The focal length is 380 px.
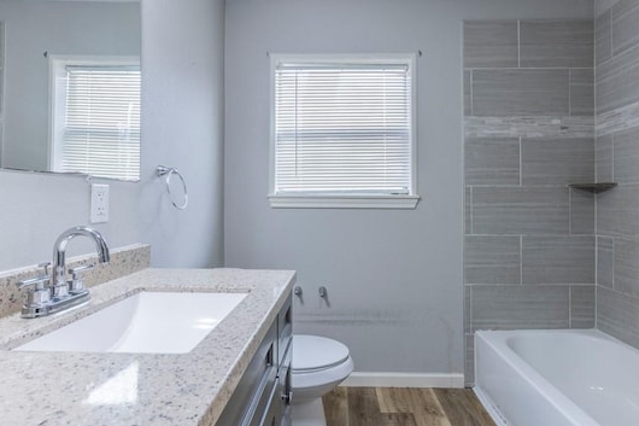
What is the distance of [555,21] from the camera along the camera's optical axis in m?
2.24

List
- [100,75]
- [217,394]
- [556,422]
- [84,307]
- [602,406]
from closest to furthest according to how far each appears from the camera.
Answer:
[217,394]
[84,307]
[100,75]
[556,422]
[602,406]

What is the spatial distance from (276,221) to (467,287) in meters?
1.26

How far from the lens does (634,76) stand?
1.94m

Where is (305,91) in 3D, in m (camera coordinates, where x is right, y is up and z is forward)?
(-0.09, 0.78, 2.38)

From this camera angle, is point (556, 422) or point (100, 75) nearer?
point (100, 75)

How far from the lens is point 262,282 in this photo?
1.19 meters

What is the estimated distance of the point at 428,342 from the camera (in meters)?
2.34

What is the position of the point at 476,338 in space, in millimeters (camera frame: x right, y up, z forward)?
(958, -759, 2286)

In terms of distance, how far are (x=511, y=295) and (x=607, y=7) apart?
181cm

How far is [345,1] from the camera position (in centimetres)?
232

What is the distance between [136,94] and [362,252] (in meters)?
1.53

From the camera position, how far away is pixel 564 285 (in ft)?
7.54

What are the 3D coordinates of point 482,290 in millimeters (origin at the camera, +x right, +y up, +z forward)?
(1015, -476, 2320)

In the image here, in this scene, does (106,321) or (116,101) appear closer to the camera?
(106,321)

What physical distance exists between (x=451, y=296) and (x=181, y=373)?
2.06 metres

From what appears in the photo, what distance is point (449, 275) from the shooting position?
233cm

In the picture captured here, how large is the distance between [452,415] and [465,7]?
2385 mm

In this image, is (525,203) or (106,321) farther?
(525,203)

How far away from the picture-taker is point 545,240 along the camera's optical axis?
7.51ft

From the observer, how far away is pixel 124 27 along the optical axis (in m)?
1.24

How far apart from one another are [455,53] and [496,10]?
37 centimetres

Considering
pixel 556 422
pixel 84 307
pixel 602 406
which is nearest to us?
pixel 84 307
